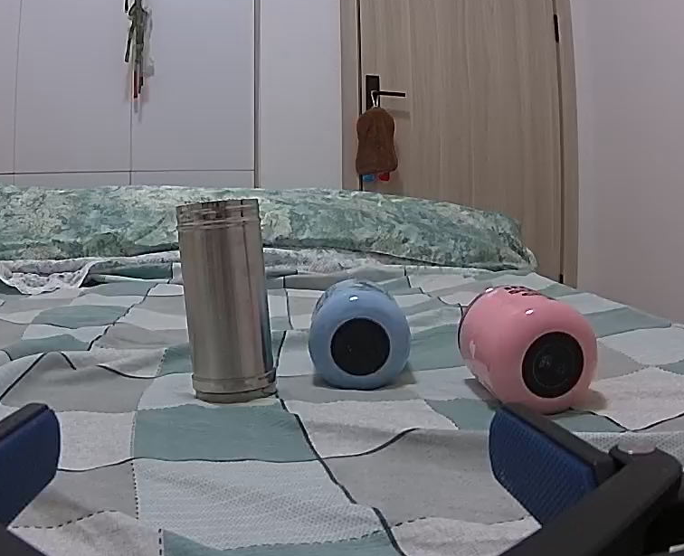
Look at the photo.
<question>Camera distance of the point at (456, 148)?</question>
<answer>2.30 m</answer>
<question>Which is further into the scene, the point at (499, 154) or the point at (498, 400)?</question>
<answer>The point at (499, 154)</answer>
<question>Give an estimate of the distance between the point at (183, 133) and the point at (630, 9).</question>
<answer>1.57 m</answer>
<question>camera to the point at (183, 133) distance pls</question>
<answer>2.15 m</answer>
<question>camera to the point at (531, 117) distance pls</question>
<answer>2.34 m</answer>
